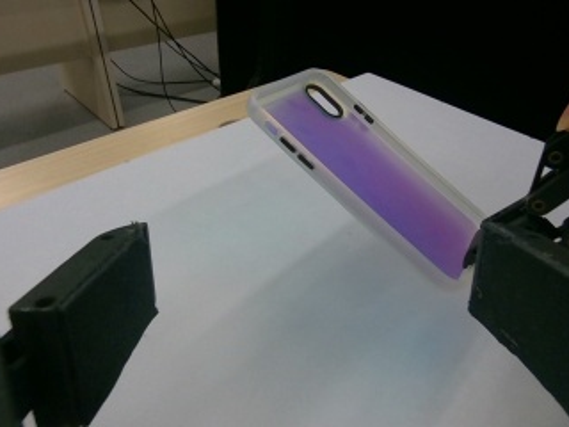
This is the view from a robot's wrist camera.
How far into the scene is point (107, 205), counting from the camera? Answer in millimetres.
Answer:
330
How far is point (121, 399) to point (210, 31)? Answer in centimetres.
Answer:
177.5
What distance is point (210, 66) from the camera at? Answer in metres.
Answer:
1.839
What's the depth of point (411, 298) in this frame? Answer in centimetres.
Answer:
28.4
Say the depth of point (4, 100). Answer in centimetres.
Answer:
173.1
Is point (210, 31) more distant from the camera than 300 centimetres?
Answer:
No
